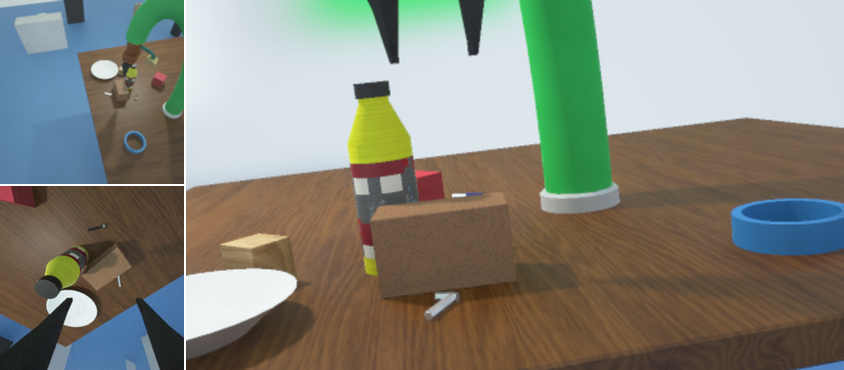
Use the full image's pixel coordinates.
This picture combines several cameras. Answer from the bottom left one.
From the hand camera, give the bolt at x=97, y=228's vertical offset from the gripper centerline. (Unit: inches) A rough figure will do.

3 inches up

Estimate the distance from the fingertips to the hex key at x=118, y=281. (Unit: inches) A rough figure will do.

7 inches

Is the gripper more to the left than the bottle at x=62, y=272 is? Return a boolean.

false

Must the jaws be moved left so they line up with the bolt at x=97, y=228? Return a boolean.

true

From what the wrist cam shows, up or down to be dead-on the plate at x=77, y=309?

down

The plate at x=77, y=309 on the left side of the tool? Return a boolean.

true

